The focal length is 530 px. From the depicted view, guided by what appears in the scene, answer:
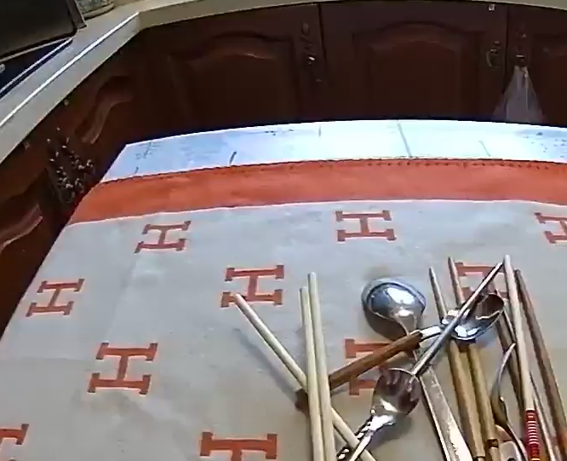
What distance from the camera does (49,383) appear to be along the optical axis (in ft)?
1.099

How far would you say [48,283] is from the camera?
0.431 m

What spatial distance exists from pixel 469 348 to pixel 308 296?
112mm

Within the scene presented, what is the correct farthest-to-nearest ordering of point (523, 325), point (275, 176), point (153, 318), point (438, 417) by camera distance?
point (275, 176), point (153, 318), point (523, 325), point (438, 417)

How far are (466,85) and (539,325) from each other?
31.63 inches

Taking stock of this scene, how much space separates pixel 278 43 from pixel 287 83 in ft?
0.293

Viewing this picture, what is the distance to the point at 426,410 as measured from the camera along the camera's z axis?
0.279 m

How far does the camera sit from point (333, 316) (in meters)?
0.351

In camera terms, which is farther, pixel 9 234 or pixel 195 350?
pixel 9 234

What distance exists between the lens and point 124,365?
0.339 metres

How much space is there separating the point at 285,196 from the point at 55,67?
46.1 centimetres

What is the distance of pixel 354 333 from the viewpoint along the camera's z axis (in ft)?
1.099

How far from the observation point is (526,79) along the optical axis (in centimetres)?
96.6

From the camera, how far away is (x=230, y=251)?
0.425 metres

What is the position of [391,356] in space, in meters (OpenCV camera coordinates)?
(0.065, 0.074, 0.302)

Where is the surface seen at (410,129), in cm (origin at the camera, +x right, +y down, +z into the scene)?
(14.1, -11.9, 58.0)

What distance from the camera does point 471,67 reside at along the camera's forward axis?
98.7 centimetres

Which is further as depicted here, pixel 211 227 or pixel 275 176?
pixel 275 176

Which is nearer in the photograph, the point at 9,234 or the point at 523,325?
the point at 523,325

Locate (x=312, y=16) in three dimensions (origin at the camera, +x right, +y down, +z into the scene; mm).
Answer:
(51, -421, 962)

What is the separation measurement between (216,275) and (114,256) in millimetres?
107

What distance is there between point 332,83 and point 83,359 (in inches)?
32.44

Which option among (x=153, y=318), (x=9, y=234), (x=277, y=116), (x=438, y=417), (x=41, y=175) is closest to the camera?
(x=438, y=417)
